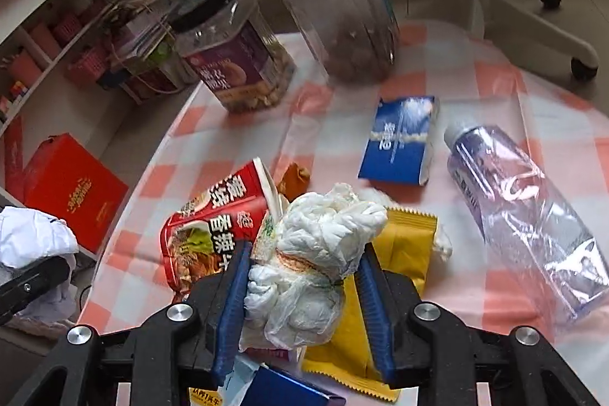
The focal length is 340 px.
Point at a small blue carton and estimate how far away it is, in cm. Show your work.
Location: (403, 141)
Opposite edges: (369, 133), (432, 143)
Apparent span = √((432 - 369)² + (143 - 133)²) = 64 px
Real span ≈ 5.8 cm
Distance from the camera = focal length × real span / apparent span = 340 × 5.8 / 64 = 30.8 cm
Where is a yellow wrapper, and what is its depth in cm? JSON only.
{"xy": [406, 249], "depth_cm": 21.6}
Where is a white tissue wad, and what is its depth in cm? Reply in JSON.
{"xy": [314, 252], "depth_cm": 10.2}
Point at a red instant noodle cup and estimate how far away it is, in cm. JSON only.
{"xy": [218, 224], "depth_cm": 21.6}
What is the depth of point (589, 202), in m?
0.194
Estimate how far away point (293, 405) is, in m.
0.175
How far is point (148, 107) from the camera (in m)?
1.341
